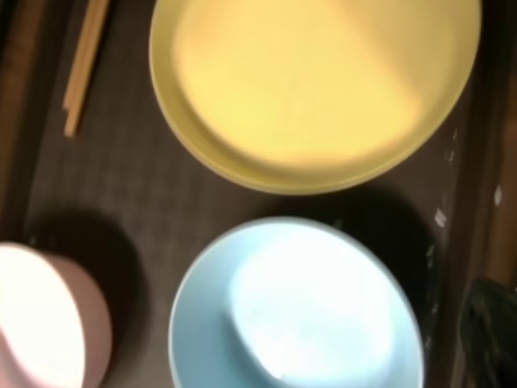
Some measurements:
The black tray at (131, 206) is at a depth of 320 mm.
Projected onto the approach axis, the distance from the fingertips to the yellow plate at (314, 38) comes to 215 mm.
According to the wrist camera, the yellow plate sits relative to the claw's center line at 6 mm up.
